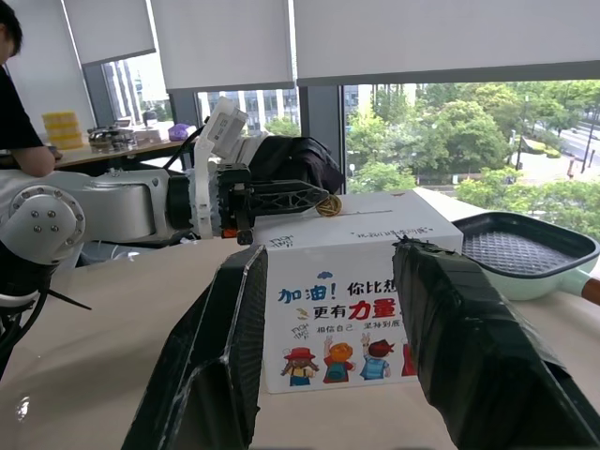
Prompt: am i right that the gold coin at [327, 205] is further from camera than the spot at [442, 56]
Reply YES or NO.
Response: NO

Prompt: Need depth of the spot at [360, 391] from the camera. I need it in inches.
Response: 13.4 in

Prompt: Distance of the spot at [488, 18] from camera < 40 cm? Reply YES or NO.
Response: NO

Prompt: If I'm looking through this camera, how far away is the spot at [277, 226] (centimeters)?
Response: 31.8 cm

